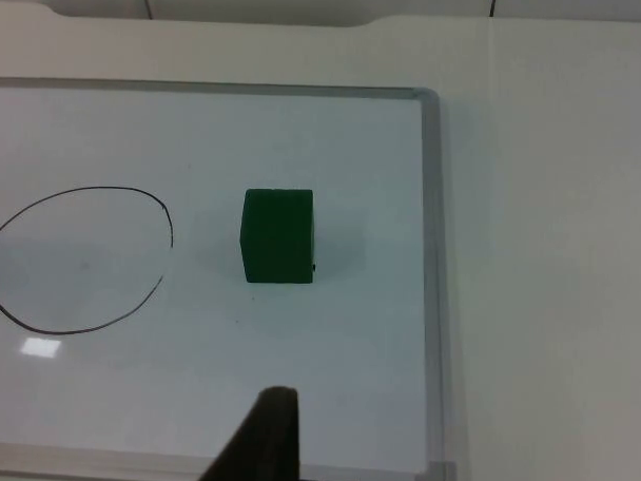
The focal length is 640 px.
In this image, the depth of the point at (187, 426) is roughly 40 cm.
In this image, the depth of the point at (468, 385) is roughly 42 cm.
In this image, the depth of the point at (550, 327) is roughly 44 cm.
In this image, the depth of the point at (81, 195) is roughly 54 cm.
In this image, the depth of the point at (216, 302) is roughly 46 cm.
